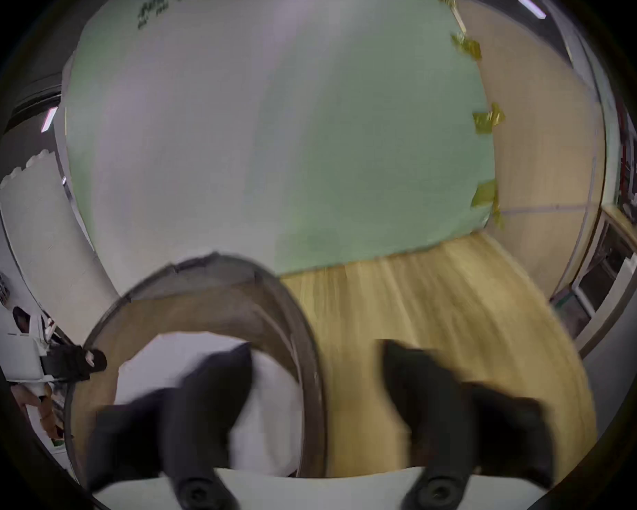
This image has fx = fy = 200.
The range from the camera to point (369, 147) is 12 in.
The z-distance from the camera to point (281, 105) is 10 in.
Weighing point (218, 233) against point (403, 131) for camera distance, the nearer is point (403, 131).
The vector from point (154, 181) to point (218, 233) has a length of 8 in.
In the real scene, point (369, 147) and point (197, 281) are separated by 13 in, point to point.
The range from the camera to point (197, 281) is 9 in.
Relative to the camera, point (154, 181) sits at a depth of 12 in.
Point (311, 287) is at a depth of 15 in.
